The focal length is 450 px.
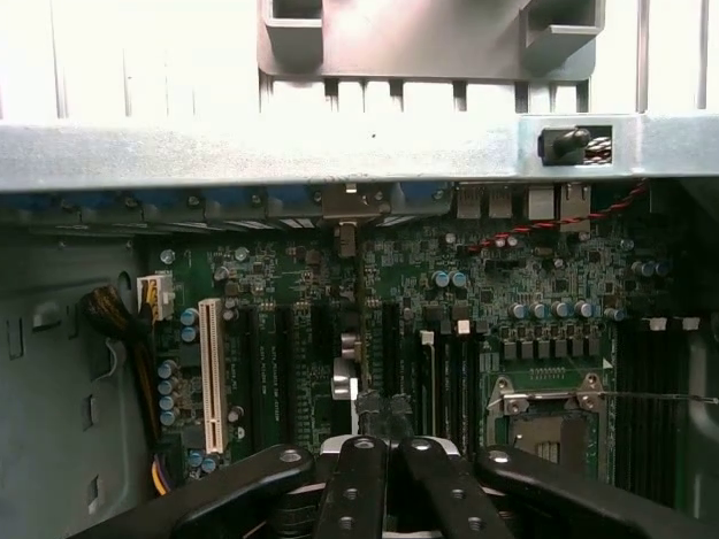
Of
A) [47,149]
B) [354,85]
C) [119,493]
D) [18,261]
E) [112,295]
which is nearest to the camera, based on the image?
[47,149]

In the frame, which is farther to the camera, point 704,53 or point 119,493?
point 704,53

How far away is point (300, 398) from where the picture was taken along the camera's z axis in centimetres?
26.5

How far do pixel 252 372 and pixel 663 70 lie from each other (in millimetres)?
321

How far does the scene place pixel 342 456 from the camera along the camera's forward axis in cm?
10.2

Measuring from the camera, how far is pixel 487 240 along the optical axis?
240 millimetres

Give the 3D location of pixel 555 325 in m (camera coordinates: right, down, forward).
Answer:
(0.118, 0.034, 0.272)

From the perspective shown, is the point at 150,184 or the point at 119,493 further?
the point at 119,493

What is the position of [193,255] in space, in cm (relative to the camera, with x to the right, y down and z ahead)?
(-9.4, -0.8, 25.7)

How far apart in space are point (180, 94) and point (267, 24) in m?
0.07

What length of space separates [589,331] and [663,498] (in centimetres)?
12.0

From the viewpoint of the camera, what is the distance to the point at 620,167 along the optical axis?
0.12 m

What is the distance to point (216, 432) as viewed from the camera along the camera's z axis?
0.25 meters

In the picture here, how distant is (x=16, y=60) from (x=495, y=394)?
34.4 cm

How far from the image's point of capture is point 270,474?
0.307 feet

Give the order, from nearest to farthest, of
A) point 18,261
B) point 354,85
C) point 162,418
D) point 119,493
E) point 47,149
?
point 47,149 < point 18,261 < point 119,493 < point 162,418 < point 354,85

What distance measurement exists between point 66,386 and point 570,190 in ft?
0.84

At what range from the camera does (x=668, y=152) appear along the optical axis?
0.12 meters

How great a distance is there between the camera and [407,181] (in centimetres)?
11.4

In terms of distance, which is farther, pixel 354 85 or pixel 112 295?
pixel 354 85

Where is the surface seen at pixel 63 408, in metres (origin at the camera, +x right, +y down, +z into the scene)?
(-0.121, 0.057, 0.182)

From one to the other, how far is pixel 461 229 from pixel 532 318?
6.9 cm

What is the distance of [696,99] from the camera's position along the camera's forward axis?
0.29m
